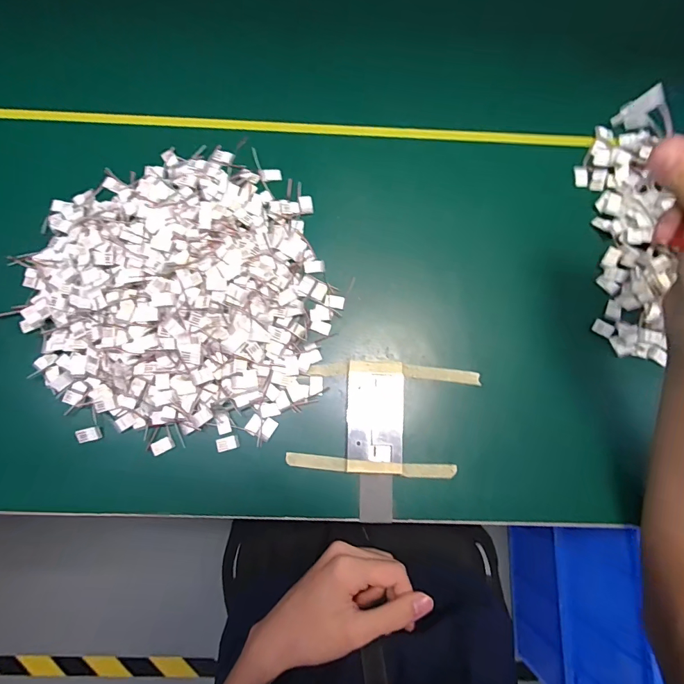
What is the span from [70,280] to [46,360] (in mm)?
77

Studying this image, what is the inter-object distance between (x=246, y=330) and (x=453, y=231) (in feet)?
0.810

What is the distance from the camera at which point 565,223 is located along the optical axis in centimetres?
43.8

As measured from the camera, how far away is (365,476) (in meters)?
0.354

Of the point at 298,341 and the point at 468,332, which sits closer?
the point at 298,341

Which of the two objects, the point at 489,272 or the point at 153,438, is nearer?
the point at 153,438

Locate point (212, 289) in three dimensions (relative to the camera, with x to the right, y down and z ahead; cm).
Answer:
(-11.9, -4.7, 36.1)

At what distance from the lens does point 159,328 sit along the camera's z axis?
351 millimetres

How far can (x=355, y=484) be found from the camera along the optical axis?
353mm

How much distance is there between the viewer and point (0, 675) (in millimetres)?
899

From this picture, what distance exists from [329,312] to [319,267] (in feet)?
0.159

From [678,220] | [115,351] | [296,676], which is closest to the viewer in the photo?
[678,220]

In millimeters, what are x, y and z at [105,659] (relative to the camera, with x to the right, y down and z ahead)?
(-576, 771, 911)

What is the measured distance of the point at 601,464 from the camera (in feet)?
1.259

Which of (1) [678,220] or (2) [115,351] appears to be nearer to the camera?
(1) [678,220]

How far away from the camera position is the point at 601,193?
0.438m

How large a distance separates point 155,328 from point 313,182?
0.218m

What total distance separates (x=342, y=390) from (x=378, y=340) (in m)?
0.061

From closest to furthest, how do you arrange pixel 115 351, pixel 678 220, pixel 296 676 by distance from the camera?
pixel 678 220
pixel 115 351
pixel 296 676

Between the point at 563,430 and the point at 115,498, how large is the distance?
1.406 feet

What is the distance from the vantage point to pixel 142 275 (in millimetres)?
360

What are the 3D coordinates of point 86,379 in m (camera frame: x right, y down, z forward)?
(-0.232, 0.034, 0.350)

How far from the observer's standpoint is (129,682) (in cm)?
91.2
